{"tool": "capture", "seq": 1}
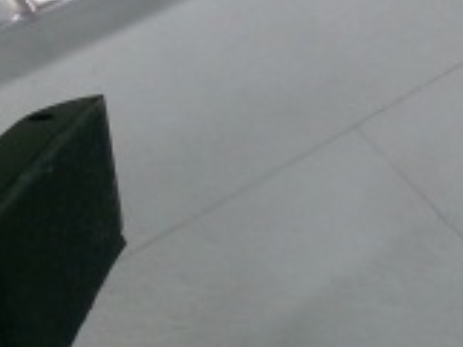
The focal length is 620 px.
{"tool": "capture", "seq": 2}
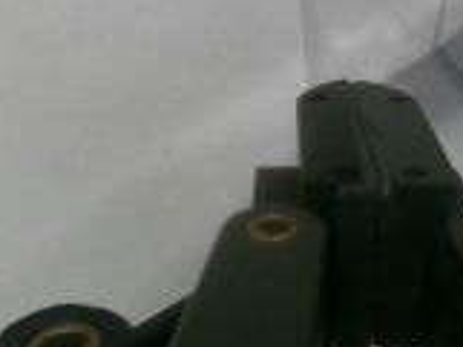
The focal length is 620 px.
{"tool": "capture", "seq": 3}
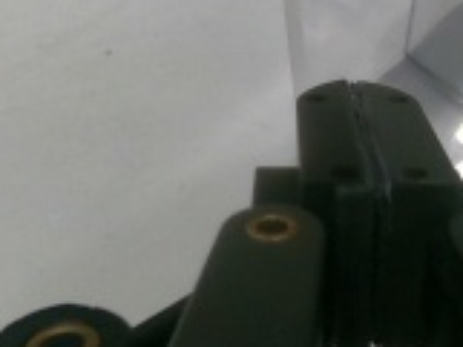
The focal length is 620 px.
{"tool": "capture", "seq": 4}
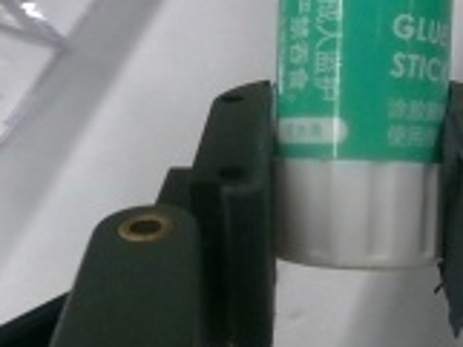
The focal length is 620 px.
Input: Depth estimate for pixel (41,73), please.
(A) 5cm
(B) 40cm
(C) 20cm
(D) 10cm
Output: C
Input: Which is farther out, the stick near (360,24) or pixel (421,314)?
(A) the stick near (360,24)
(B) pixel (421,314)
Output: B
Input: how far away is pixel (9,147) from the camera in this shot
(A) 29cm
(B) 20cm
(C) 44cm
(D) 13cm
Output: B
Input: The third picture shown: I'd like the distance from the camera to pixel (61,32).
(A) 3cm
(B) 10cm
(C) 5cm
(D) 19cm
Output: D
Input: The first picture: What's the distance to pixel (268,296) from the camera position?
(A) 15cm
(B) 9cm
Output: A
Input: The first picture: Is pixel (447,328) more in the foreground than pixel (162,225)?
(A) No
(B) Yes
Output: B
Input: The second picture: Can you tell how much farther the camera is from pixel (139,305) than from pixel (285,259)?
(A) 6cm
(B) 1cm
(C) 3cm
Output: A
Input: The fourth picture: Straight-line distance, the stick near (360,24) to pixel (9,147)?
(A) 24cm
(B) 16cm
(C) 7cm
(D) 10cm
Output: B
